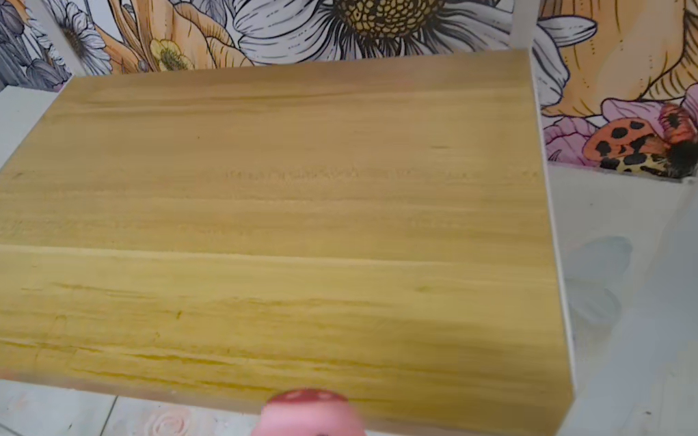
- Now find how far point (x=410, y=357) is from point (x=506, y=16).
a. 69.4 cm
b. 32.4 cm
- b
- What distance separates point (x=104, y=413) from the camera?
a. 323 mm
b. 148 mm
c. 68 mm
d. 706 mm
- a
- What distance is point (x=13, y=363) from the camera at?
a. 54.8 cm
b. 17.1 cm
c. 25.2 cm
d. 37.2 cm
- b
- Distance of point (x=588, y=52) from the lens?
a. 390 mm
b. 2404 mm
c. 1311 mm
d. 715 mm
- a
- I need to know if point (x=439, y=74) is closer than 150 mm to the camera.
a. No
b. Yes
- a
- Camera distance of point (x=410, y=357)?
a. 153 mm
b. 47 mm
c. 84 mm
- a
